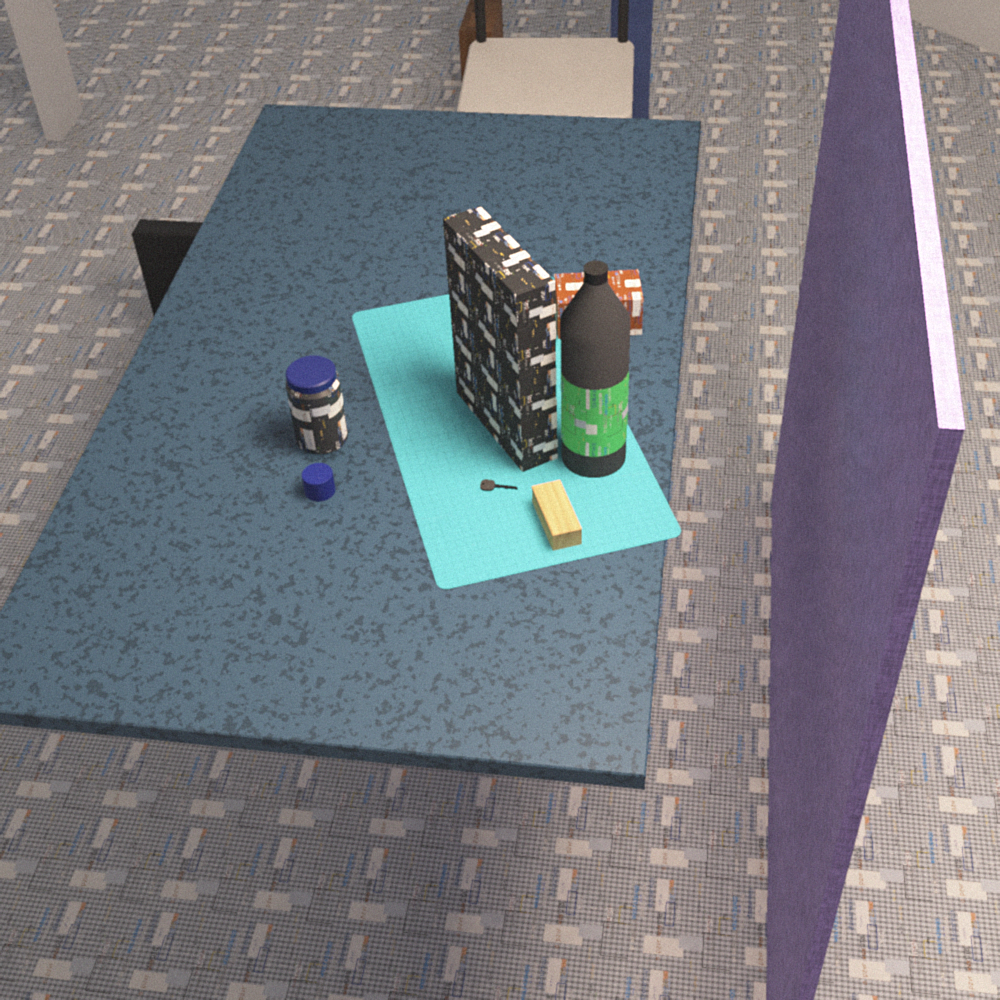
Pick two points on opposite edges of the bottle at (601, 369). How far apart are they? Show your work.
Real size ≈ 8.4 cm
Edge pixels: (561, 369), (628, 369)
Size in pixels = 628 − 561 = 67 px
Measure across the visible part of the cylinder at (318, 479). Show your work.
Real size ≈ 5.1 cm
Edge pixels: (315, 463), (322, 500)
Size in pixels = √((322 − 315)² + (500 − 463)²) = 38 px
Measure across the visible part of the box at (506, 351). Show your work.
Real size ≈ 32.4 cm
Edge pixels: (496, 223), (515, 463)
Size in pixels = √((515 − 496)² + (463 − 223)²) = 241 px
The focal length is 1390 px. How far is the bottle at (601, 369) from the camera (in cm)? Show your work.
Distance from the camera = focal length × real size ÷ size in pixels = 1390 × 8.4 ÷ 67 = 174.3 cm
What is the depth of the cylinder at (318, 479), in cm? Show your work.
Distance from the camera = focal length × real size ÷ size in pixels = 1390 × 5.1 ÷ 38 = 186.6 cm
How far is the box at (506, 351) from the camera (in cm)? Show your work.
Distance from the camera = focal length × real size ÷ size in pixels = 1390 × 32.4 ÷ 241 = 186.9 cm
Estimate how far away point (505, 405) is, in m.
1.838
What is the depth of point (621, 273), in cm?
207.5
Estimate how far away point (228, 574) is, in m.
1.767
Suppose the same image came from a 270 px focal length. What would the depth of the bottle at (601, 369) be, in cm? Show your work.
Distance from the camera = focal length × real size ÷ size in pixels = 270 × 8.4 ÷ 67 = 33.9 cm
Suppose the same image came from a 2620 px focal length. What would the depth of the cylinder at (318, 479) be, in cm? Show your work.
Distance from the camera = focal length × real size ÷ size in pixels = 2620 × 5.1 ÷ 38 = 351.6 cm
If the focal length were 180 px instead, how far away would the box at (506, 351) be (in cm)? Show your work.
Distance from the camera = focal length × real size ÷ size in pixels = 180 × 32.4 ÷ 241 = 24.2 cm
